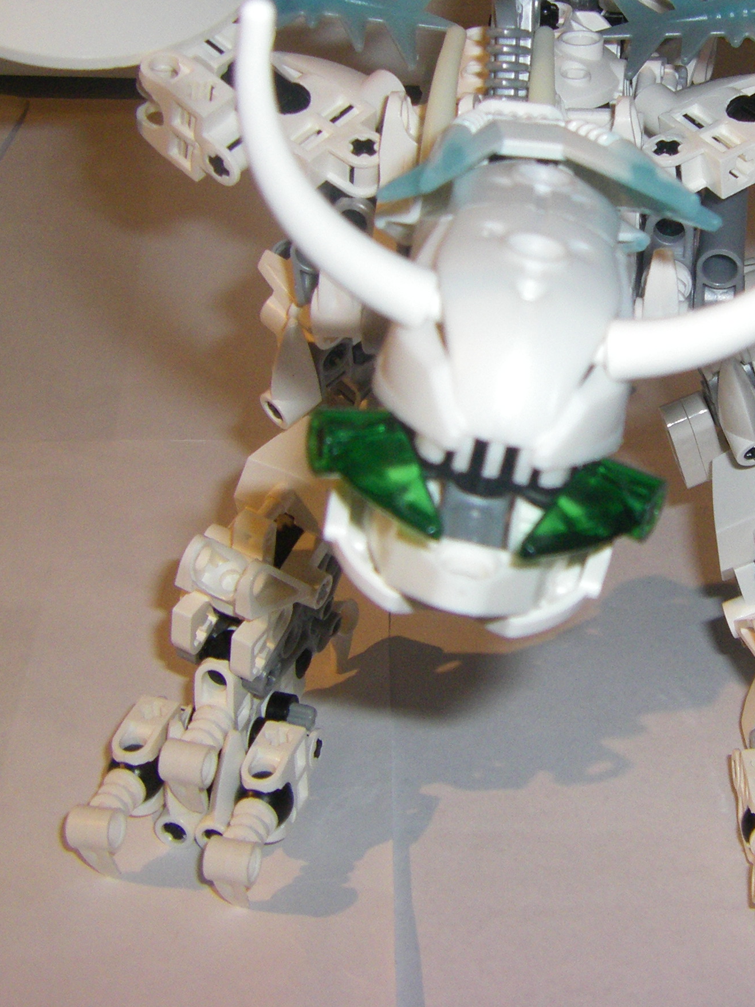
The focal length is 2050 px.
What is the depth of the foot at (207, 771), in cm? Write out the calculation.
Edges: (226, 663), (105, 875)
Actual size ≈ 4.4 cm
Size in pixels = sqrt((226 - 105)^2 + (875 - 663)^2) = 244 px
Depth = focal length * actual size / size in pixels = 2050 * 4.4 / 244 = 37.0 cm
